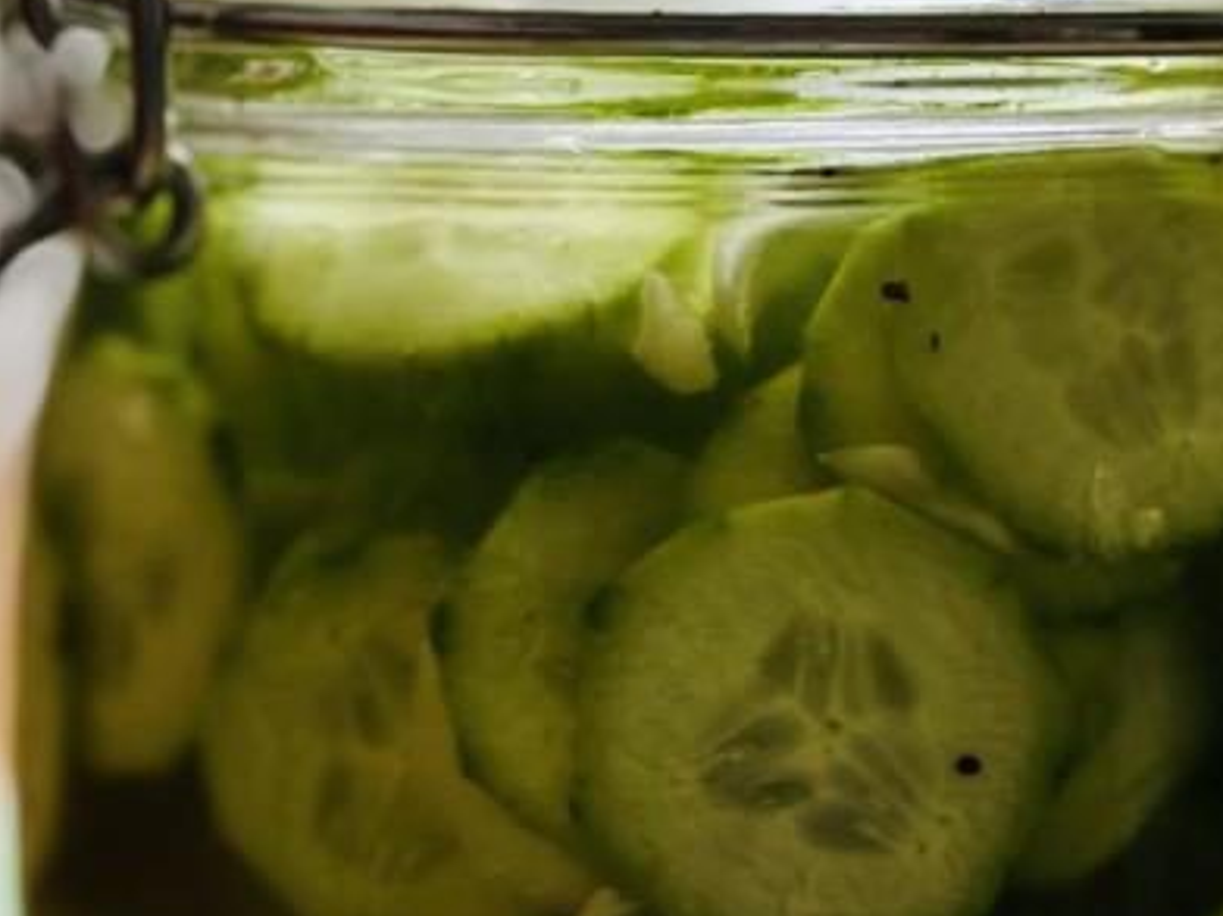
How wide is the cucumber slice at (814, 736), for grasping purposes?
about 1.2 inches

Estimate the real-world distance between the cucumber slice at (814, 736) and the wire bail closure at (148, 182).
about 2.4 inches

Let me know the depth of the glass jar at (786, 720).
about 15.8 inches

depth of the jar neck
about 16.4 inches

